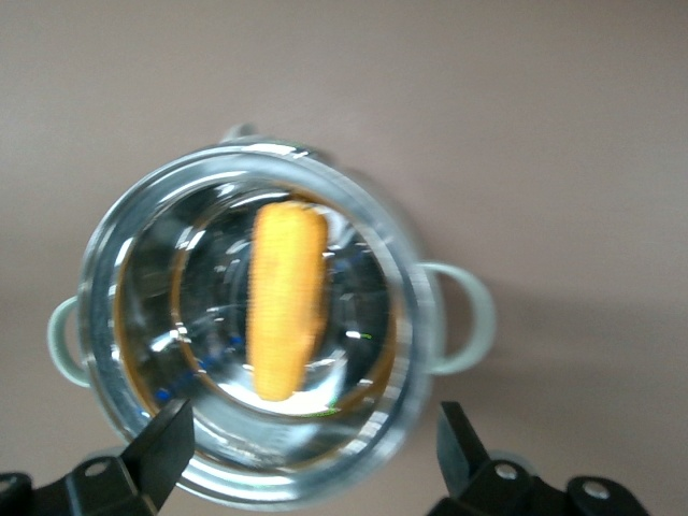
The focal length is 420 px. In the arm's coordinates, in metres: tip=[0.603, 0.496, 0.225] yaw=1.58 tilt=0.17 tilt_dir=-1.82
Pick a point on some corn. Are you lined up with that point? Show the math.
Corn: pixel (290, 231)
Spot straight below the gripper: (367, 316)
Error right in the image ≈ -0.047 m
Error up in the image ≈ 0.070 m
Image right, in the arm's axes = (cos(yaw), sin(yaw)) = (cos(1.58), sin(1.58)) = (-0.009, 1.000)
Image up, in the arm's axes = (-sin(yaw), cos(yaw)) = (-1.000, -0.009)
Move = error right × image right + error up × image up = -0.047 × (-0.009, 1.000) + 0.070 × (-1.000, -0.009) = (-0.070, -0.048) m
Target = tip + move = (0.603, 0.496) + (-0.070, -0.048) = (0.533, 0.448) m
Distance to move = √((-0.070)² + (-0.048)²) = 0.085 m
Lined up (within 0.02 m)? 0.085 ≥ 0.02, so no
